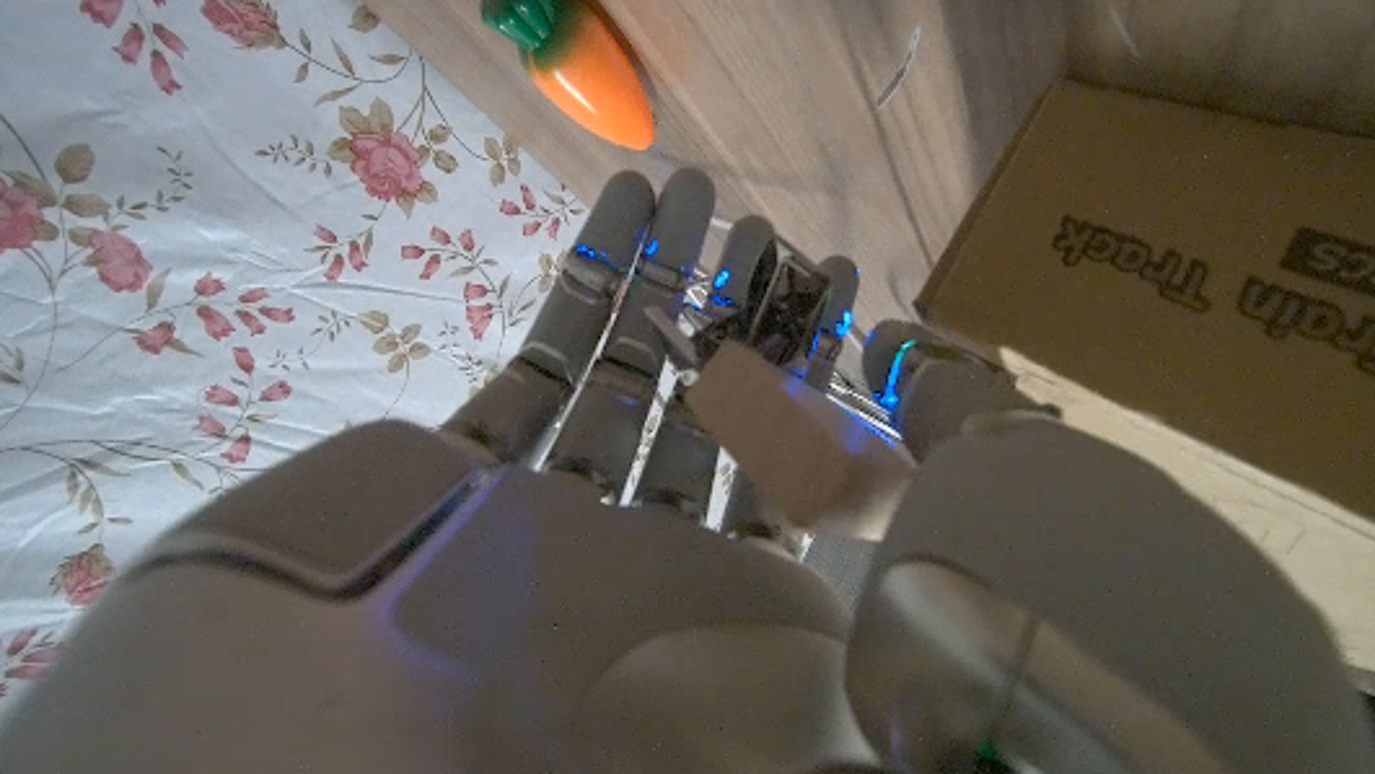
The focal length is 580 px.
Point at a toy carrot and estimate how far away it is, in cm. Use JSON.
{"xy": [583, 73], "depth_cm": 24.2}
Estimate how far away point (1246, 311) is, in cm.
11.1
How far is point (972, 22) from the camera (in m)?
0.14
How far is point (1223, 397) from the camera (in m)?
0.11
